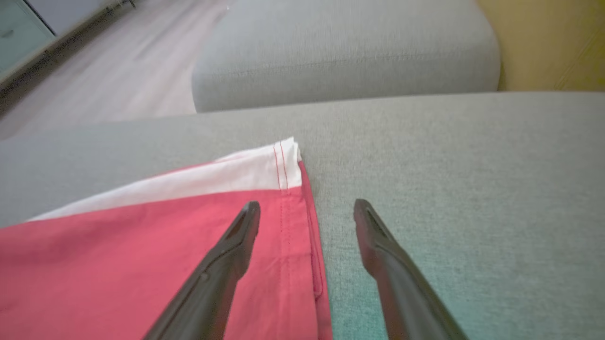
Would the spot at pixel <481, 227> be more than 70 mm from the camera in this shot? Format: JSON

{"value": true}

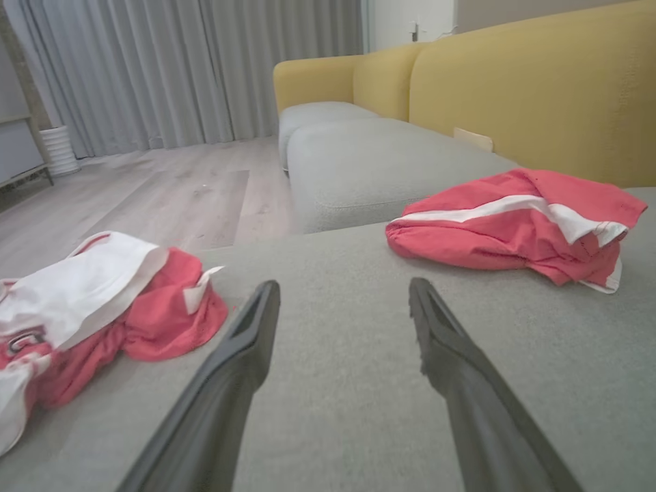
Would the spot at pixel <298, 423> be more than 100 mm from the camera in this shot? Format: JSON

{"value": true}

